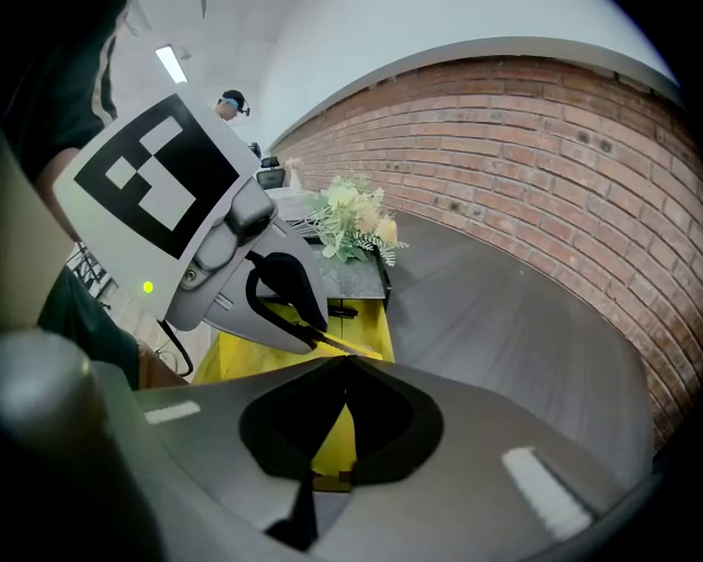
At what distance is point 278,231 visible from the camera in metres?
0.12

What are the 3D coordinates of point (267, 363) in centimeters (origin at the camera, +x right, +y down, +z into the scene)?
(-10.2, 11.1, 18.3)

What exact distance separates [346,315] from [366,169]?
1.00 m

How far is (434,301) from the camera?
282 mm

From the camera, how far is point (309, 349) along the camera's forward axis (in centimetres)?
14.4

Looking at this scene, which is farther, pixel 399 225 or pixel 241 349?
pixel 399 225

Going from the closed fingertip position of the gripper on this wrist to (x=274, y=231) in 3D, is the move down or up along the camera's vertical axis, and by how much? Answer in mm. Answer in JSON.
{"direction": "up", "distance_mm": 88}

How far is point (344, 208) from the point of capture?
0.23m

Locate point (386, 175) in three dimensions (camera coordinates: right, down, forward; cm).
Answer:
(20.3, -55.0, 81.6)

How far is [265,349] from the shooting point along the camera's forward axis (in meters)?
0.20

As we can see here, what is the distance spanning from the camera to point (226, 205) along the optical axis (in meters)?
0.07

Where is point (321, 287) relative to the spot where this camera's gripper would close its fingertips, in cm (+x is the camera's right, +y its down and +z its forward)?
(-2.0, -4.2, 5.2)

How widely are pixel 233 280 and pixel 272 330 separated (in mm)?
47

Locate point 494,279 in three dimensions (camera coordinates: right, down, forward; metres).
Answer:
(0.359, 0.009, 0.332)

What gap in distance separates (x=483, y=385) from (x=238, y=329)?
10.65 inches

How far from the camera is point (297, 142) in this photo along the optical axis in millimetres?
1653

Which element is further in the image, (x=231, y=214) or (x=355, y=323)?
(x=355, y=323)

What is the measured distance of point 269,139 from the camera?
2184 millimetres

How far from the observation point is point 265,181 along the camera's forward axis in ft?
7.79

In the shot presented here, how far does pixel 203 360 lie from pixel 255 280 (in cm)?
12.5

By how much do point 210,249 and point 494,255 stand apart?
657 mm

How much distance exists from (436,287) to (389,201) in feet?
2.31

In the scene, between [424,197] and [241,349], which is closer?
[241,349]

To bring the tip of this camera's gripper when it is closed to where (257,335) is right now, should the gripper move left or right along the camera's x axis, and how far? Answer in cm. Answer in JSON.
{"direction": "left", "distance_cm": 5.8}

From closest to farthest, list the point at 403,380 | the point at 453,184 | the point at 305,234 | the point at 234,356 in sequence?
the point at 403,380 < the point at 234,356 < the point at 305,234 < the point at 453,184

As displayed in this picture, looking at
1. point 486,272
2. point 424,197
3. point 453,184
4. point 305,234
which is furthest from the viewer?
point 424,197

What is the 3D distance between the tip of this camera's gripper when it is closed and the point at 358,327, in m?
0.12
